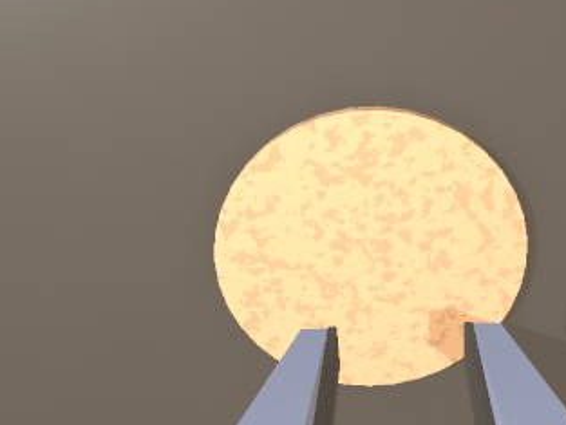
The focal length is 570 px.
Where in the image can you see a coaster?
(371,241)

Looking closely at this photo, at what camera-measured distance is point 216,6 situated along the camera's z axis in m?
0.141

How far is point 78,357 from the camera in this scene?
0.190 m

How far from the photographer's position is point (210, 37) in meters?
0.144

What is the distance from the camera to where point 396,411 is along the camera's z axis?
18.7cm

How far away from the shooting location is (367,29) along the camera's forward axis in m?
0.138

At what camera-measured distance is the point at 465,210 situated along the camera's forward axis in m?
0.150

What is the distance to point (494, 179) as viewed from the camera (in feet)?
0.476

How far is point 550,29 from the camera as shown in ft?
0.429
